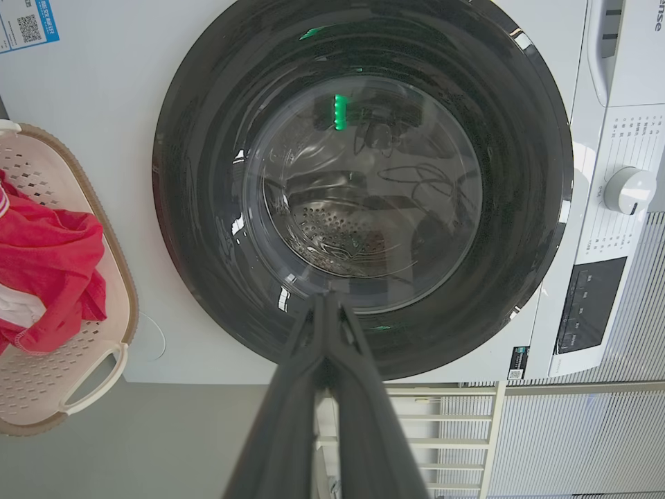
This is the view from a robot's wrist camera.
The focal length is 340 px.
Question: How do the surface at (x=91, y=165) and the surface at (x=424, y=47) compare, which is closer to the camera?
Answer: the surface at (x=424, y=47)

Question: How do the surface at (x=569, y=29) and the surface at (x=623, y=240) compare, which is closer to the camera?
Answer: the surface at (x=569, y=29)

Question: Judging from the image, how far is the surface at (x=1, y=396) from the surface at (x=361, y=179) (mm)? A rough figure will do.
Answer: about 451 mm

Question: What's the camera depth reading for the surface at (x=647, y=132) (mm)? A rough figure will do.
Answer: about 347 mm

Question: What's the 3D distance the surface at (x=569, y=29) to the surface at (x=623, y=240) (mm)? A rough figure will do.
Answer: about 256 mm

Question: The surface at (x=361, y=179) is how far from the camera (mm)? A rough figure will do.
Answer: about 420 mm

